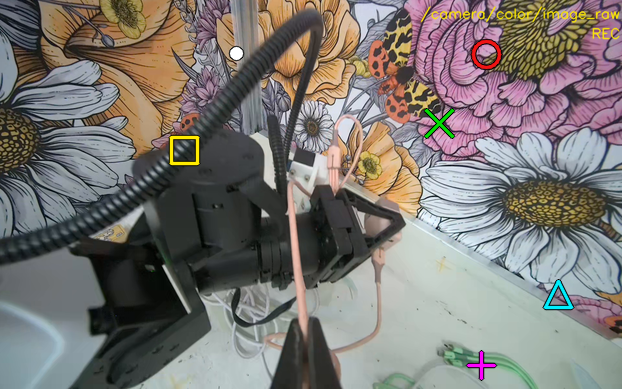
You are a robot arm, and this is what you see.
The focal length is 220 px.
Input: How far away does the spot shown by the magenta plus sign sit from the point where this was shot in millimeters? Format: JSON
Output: {"result_mm": 294}
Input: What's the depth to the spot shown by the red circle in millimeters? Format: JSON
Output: {"result_mm": 294}
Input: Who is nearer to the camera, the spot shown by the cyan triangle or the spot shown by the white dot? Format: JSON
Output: {"result": "spot shown by the cyan triangle"}
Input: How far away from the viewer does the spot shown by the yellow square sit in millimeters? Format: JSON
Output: {"result_mm": 72}
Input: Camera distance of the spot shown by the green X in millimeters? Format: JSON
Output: {"result_mm": 368}
